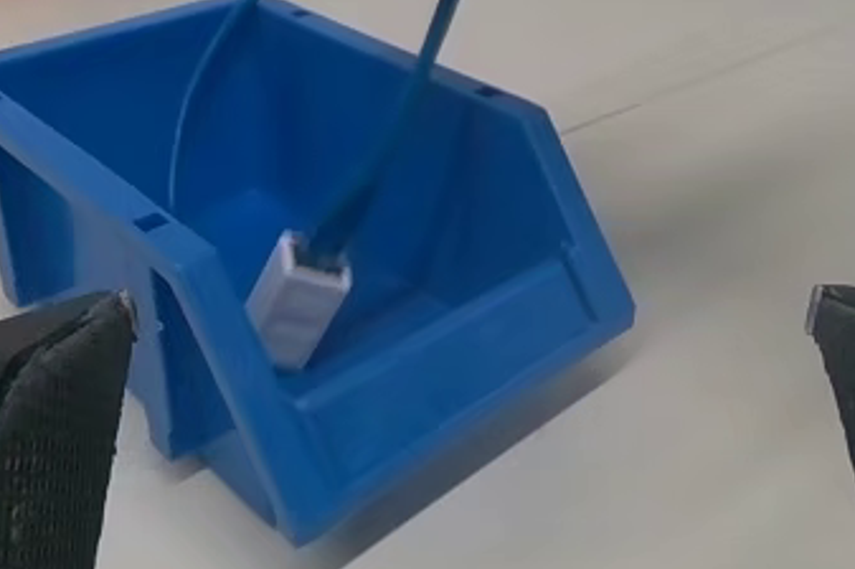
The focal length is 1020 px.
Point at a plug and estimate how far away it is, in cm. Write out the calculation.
Location: (293, 303)
Endpoints: (257, 283), (329, 325)
Span in the image = √((329 - 257)² + (325 - 283)²) = 83 px
Actual span ≈ 2.5 cm
Distance = focal length · actual span / span in the image = 1020 · 2.5 / 83 = 30.7 cm
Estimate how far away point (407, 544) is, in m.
0.28
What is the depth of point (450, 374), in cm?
26.2
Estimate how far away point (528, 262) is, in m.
0.30
